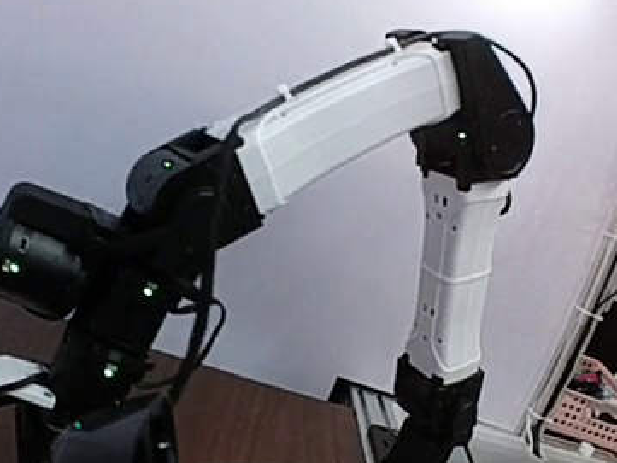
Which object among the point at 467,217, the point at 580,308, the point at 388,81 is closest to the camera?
the point at 388,81

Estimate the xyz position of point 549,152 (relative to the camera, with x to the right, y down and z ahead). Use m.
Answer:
(0.331, -0.112, 0.744)

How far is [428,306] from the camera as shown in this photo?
513 mm

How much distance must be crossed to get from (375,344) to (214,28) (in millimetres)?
478

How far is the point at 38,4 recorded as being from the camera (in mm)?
688

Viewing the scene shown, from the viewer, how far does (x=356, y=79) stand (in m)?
0.379

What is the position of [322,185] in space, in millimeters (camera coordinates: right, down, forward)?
(18, -60, 750)

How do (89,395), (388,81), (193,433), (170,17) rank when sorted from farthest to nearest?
(170,17) → (193,433) → (388,81) → (89,395)

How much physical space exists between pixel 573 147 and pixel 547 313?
0.774 ft

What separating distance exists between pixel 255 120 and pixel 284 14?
1.335ft

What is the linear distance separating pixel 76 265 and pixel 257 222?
0.374ft

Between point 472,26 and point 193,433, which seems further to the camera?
point 472,26

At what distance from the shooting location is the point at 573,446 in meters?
0.838

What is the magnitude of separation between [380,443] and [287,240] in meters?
0.287

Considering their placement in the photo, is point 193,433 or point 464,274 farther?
point 193,433

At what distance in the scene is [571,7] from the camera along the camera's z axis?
712mm

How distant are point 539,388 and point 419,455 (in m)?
0.336

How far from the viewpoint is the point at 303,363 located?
0.790 m

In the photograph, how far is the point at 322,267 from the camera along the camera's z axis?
0.768 metres

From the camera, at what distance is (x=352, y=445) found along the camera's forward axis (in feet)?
2.079

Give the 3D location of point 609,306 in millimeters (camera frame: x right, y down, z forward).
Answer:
(443, 98, 764)

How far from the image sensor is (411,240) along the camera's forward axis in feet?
2.518

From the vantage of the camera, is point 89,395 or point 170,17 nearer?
point 89,395
